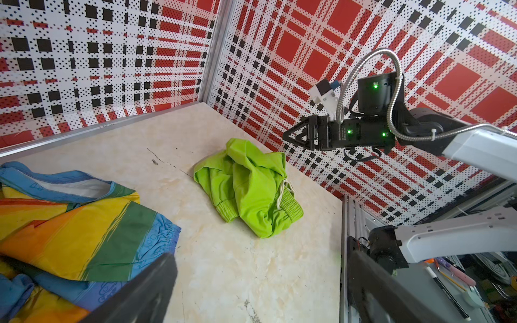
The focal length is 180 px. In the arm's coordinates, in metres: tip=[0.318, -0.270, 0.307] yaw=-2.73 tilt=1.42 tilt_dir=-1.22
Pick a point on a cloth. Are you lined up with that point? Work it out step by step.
Cloth: at (241, 176)
Spot straight below the gripper: below the picture
Gap right in the picture ≈ 0.031 m
Gap up in the picture ≈ 0.301 m
Picture right, in the arm's axes = (cos(yaw), sin(yaw)) = (cos(-2.73), sin(-2.73)) = (-0.916, -0.400)
Picture up, in the arm's axes = (-sin(yaw), cos(yaw)) = (0.400, -0.916)
Move = gap right × picture right + gap up × picture up = 0.031 × (-0.916, -0.400) + 0.301 × (0.400, -0.916) = (0.092, -0.288) m
Goal = tip + move = (0.318, -0.270) + (0.092, -0.288) = (0.410, -0.558) m
Distance to move = √(0.092² + (-0.288)²) = 0.302 m
Lined up (within 0.02 m)? 0.302 ≥ 0.02, so no
